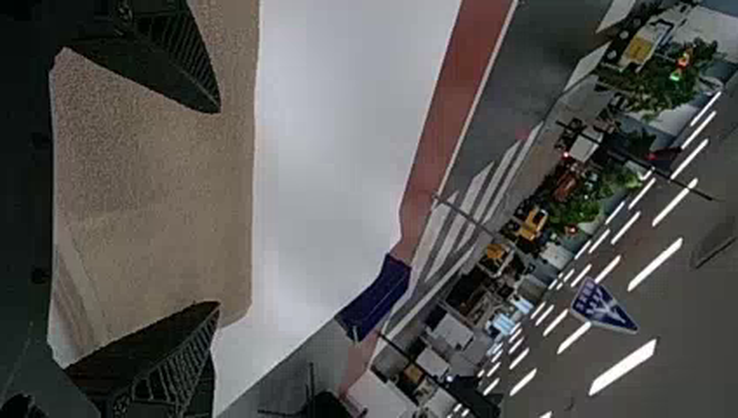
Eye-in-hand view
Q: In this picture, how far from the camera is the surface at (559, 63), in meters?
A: 4.773 m.
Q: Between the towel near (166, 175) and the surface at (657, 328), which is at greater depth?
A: The surface at (657, 328).
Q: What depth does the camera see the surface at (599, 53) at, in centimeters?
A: 652.0 cm.
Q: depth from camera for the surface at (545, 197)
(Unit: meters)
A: 9.472 m.
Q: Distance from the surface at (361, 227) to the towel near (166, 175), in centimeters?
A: 43.4 cm.
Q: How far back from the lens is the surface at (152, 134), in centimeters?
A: 26.8 cm.
